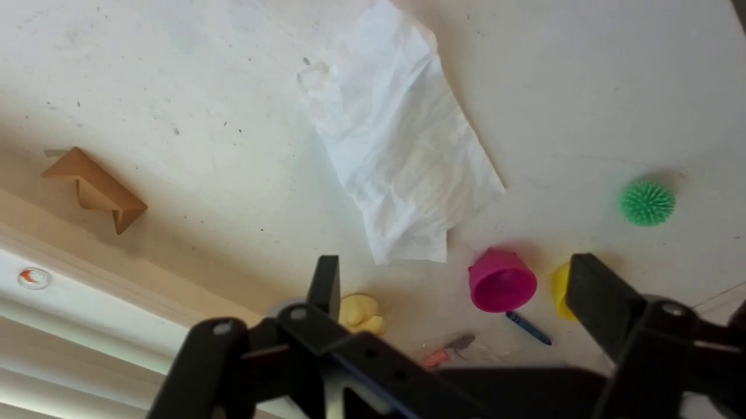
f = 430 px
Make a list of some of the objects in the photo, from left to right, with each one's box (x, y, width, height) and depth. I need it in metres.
- white paper towel: [298, 0, 206, 264], 0.286 m
- pink plastic cup: [468, 248, 69, 65], 0.405 m
- green spiky ball: [620, 180, 55, 46], 0.345 m

